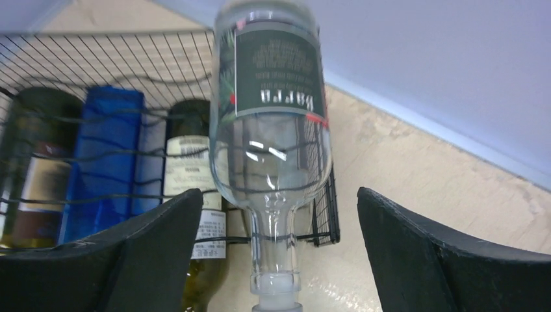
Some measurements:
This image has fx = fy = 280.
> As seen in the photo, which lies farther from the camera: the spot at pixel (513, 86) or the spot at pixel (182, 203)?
the spot at pixel (513, 86)
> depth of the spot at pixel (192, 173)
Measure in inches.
11.2 inches
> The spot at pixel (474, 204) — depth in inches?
14.5 inches
